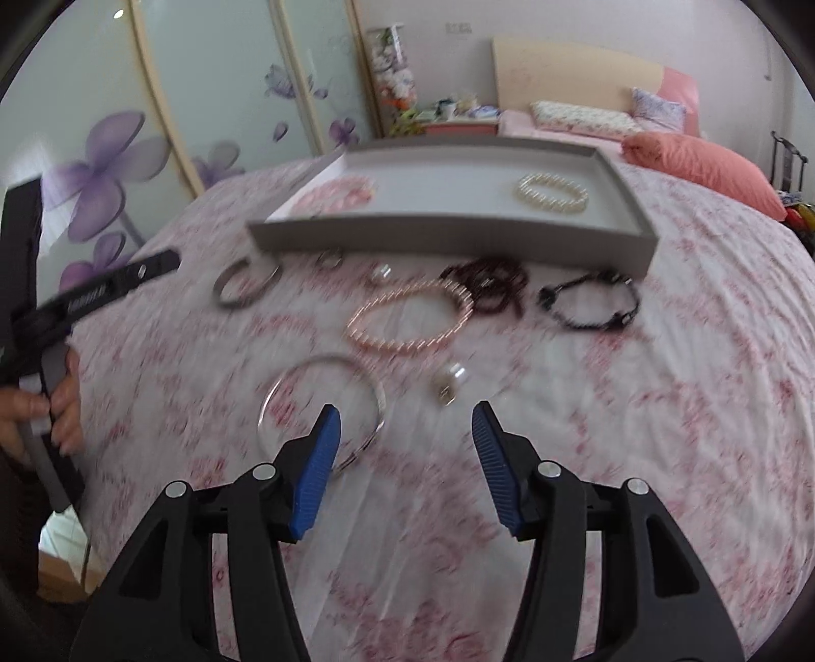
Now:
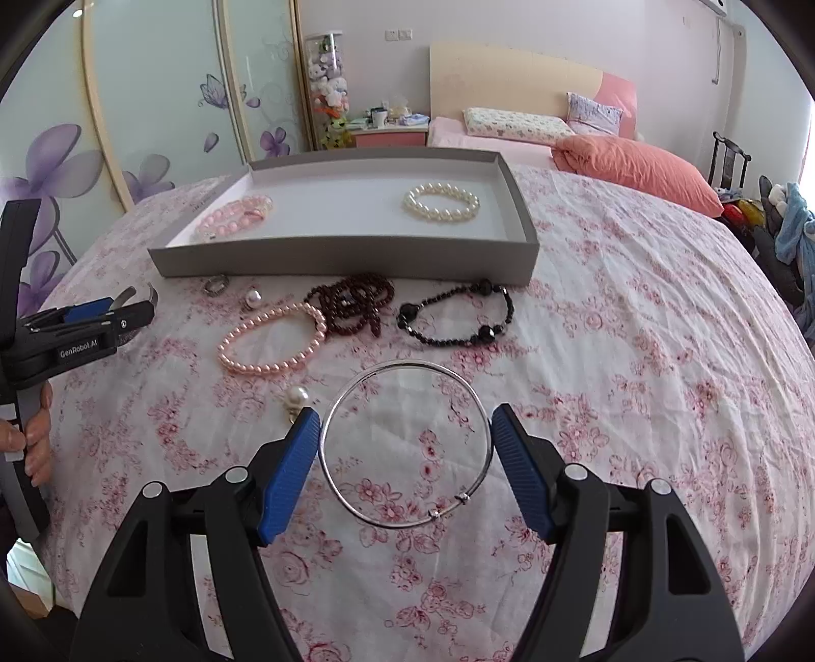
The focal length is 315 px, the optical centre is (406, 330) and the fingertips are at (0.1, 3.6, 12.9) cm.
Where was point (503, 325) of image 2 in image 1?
[633, 313]
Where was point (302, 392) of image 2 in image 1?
[453, 371]
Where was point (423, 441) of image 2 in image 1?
[574, 421]
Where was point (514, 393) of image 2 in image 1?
[646, 378]
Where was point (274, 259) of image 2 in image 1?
[400, 237]
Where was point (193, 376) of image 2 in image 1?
[314, 353]
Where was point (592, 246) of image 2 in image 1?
[689, 244]
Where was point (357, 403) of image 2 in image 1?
[509, 382]
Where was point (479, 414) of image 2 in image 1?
[619, 396]
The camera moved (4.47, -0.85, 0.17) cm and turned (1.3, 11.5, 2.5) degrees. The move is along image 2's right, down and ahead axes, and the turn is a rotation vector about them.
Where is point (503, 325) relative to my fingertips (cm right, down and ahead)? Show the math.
Match in image 1: (633, 313)
Lens distortion: too large to triangulate
Estimated depth ≈ 17.0 cm
Right of the camera ≈ 5.4 cm
Down from the camera ≈ -0.3 cm
Offset = (right, down, depth) - fingertips = (5.4, -0.3, 17.0) - (0.1, 3.6, 12.9) = (5.3, -3.9, 4.1) cm
Between the fingers? no
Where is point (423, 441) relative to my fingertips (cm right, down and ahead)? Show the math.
Match in image 1: (574, 421)
Lens distortion: too large to triangulate
Estimated depth ≈ 13.5 cm
Right of the camera ≈ 0.8 cm
Down from the camera ≈ 5.0 cm
Offset = (right, down, depth) - fingertips = (0.8, 5.0, 13.5) - (0.1, 3.6, 12.9) = (0.7, 1.4, 0.6) cm
Between the fingers? maybe
